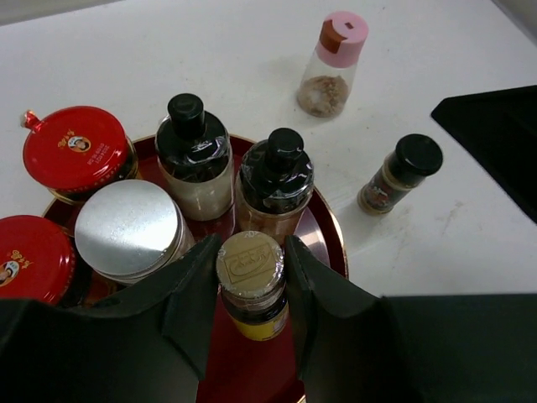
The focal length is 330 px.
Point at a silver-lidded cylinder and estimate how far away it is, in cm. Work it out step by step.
Position in the image: (127, 228)
Opposite edges: (81, 257), (175, 203)
Size in pixels = √((175 − 81)² + (257 − 203)²) = 108 px
True size ≈ 5.7 cm
Distance from the camera = focal length × true size / size in pixels = 330 × 5.7 / 108 = 17.4 cm
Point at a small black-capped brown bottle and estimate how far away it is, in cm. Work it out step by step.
Position in the image: (401, 172)
Opposite edges: (384, 161), (412, 189)
Size in pixels = √((412 − 384)² + (189 − 161)²) = 40 px
True size ≈ 3.6 cm
Distance from the camera = focal length × true size / size in pixels = 330 × 3.6 / 40 = 29.7 cm
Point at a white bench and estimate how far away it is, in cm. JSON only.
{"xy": [210, 42], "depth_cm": 44.7}
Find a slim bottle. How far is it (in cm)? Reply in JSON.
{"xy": [256, 319], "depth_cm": 14.1}
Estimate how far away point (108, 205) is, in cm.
18.7
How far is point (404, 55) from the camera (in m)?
0.464
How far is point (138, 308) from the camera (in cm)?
6.8
